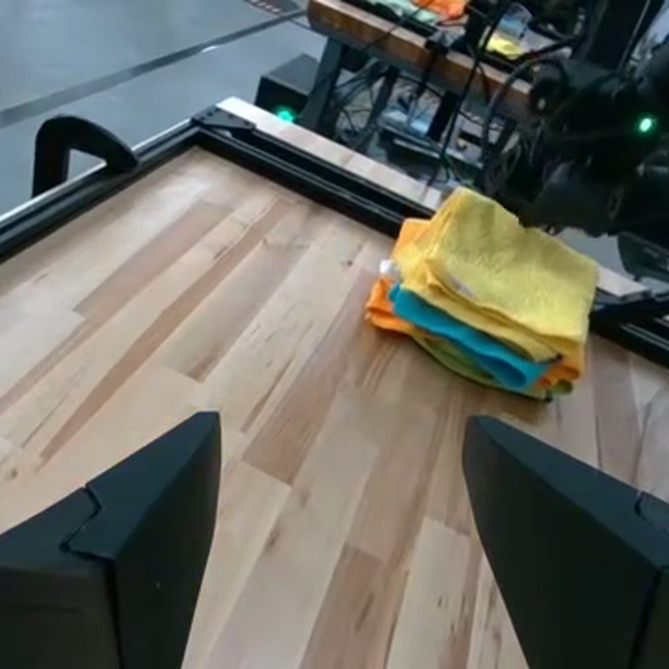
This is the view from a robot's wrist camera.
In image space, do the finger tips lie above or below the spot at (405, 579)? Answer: above
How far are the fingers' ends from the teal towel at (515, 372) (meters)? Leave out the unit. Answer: 0.431
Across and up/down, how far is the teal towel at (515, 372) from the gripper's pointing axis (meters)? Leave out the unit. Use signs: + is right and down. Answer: (0.170, 0.143)
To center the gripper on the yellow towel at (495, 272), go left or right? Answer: right
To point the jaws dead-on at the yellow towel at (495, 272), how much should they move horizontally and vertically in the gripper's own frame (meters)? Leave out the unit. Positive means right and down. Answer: (0.157, 0.067)
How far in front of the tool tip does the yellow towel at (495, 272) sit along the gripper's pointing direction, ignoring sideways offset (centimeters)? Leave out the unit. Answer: 41.1
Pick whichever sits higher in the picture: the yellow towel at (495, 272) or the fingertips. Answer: the yellow towel at (495, 272)
